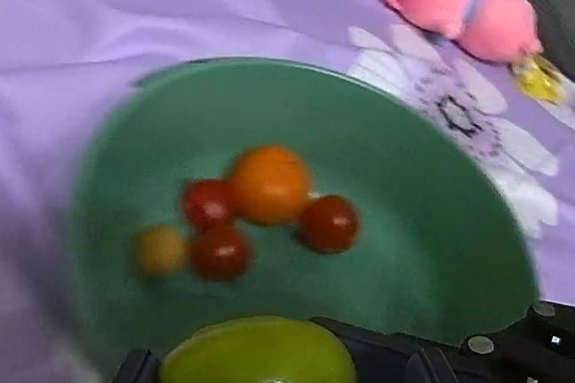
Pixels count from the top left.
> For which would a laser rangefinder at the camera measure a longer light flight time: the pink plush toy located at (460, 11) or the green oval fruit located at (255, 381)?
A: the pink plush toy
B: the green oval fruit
A
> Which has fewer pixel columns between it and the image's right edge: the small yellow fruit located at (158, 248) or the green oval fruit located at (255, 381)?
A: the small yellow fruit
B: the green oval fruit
B
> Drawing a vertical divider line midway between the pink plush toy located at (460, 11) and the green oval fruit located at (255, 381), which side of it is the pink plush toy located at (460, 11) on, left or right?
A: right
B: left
A
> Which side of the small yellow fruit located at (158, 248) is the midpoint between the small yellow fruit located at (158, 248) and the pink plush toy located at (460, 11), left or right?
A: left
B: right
B
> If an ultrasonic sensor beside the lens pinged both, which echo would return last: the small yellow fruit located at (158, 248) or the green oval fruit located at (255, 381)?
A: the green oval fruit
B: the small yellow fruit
B
